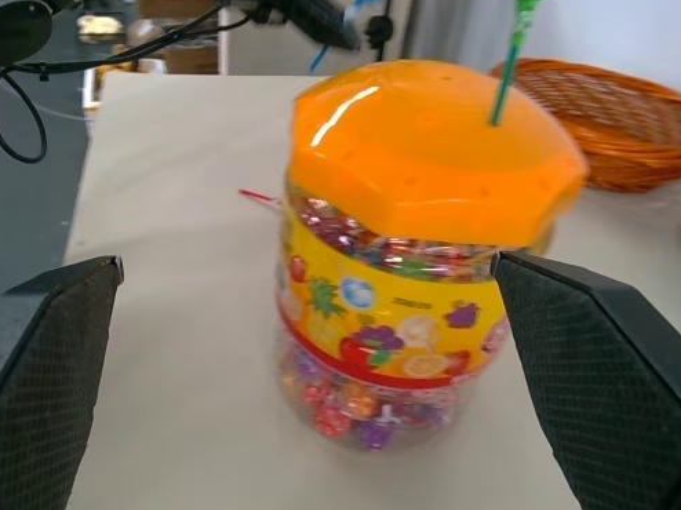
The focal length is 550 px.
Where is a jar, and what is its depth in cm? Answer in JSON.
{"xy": [393, 310], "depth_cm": 24.9}
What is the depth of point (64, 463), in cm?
7.4
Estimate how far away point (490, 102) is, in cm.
24.5
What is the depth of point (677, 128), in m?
0.673
